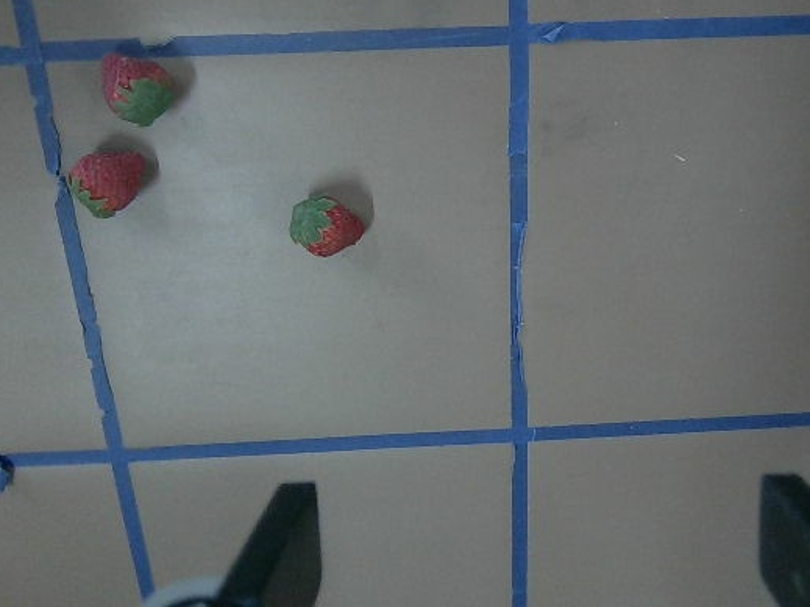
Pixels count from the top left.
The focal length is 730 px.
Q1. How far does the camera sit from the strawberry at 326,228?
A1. 36.3 cm

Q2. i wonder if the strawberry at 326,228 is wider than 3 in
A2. nope

